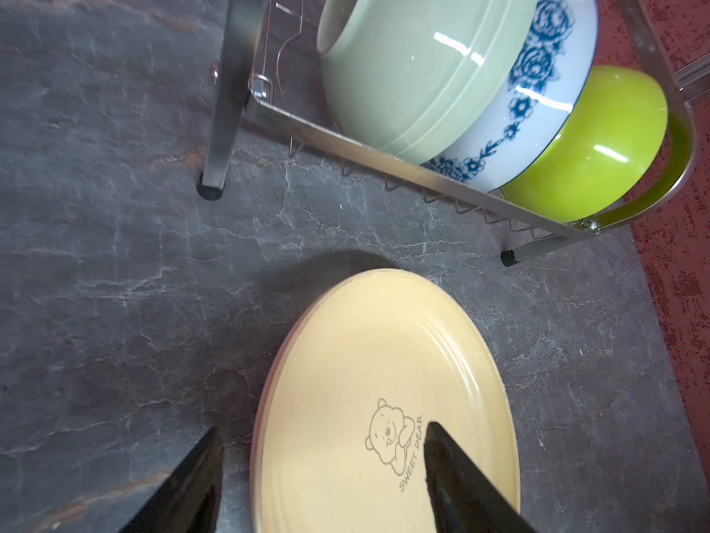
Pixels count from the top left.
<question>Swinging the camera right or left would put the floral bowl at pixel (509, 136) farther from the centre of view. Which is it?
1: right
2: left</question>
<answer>2</answer>
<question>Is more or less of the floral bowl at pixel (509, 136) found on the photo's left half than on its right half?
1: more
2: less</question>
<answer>2</answer>
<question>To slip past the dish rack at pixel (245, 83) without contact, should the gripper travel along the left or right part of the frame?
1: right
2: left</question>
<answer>1</answer>
